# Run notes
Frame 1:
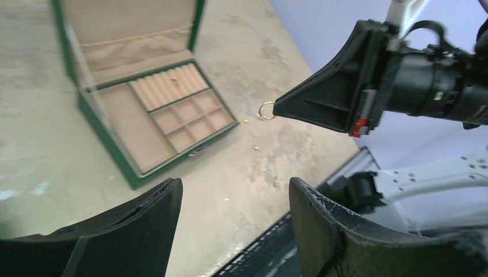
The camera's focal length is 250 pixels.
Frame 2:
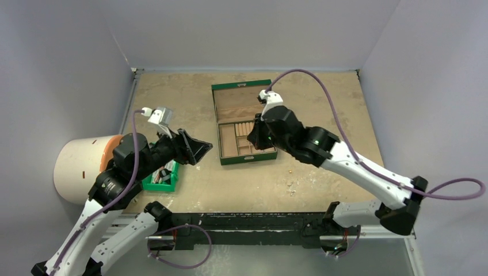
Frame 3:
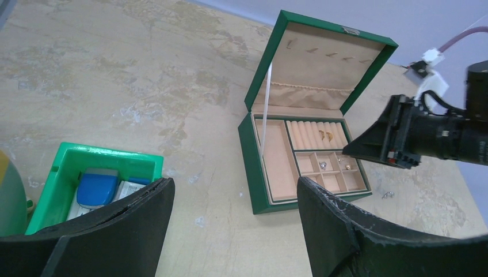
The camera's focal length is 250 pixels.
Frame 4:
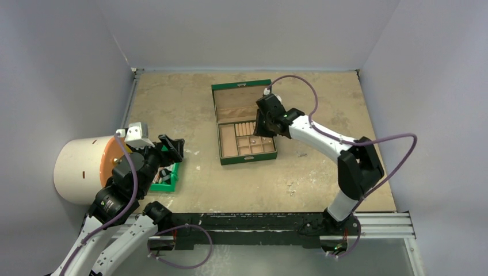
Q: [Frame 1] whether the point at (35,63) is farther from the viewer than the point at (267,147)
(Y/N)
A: N
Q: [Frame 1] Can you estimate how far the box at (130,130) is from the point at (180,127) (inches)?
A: 3.3 inches
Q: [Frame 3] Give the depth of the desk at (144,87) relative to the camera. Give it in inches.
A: 17.9 inches
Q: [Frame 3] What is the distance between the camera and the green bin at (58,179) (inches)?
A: 10.9 inches
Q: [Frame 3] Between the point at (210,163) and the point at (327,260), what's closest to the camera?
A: the point at (327,260)
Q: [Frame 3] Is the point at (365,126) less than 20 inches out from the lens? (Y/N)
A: N
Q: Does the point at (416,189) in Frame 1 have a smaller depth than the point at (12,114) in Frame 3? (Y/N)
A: N
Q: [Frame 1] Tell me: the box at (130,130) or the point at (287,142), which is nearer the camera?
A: the box at (130,130)
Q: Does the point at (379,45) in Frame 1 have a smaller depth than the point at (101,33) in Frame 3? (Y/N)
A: Y
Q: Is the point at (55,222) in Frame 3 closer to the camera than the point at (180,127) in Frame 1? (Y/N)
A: Y
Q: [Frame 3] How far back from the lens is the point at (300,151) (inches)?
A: 17.6 inches
